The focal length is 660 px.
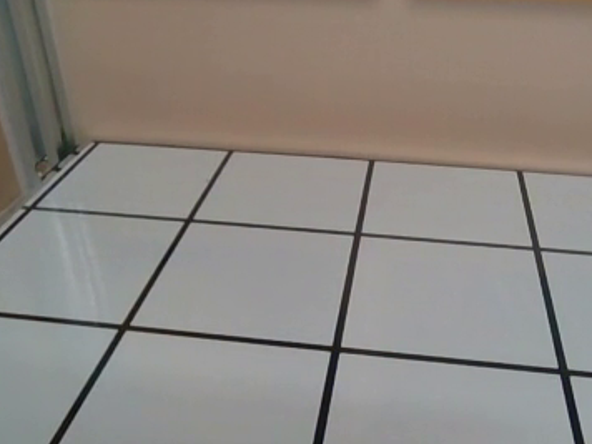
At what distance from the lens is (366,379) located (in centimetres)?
27.3

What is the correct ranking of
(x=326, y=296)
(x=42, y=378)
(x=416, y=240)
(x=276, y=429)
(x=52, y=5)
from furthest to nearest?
(x=52, y=5) → (x=416, y=240) → (x=326, y=296) → (x=42, y=378) → (x=276, y=429)

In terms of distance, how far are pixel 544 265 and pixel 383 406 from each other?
0.14 meters

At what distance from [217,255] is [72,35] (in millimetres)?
241

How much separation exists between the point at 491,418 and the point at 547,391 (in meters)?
0.03

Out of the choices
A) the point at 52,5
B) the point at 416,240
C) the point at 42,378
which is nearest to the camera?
the point at 42,378

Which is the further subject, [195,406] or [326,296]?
[326,296]

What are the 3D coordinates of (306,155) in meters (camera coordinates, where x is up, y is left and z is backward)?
(0.050, -0.009, -0.514)

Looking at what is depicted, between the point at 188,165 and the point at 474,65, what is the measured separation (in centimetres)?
20.6

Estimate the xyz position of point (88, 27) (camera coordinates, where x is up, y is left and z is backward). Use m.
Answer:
(0.139, 0.149, -0.497)

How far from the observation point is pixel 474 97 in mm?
467

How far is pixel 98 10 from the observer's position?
489 mm

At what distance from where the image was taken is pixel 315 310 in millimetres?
316

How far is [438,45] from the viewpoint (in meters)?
0.46

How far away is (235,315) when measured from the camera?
12.33 inches

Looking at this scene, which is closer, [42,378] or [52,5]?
[42,378]

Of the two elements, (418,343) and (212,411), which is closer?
(212,411)

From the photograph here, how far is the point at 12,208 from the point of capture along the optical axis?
417 mm

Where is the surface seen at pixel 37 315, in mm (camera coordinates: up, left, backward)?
(-45, 123, -316)

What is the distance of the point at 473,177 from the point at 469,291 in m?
0.13

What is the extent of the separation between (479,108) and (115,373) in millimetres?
317

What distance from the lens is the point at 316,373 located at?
27.7 centimetres

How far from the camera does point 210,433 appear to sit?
0.25m
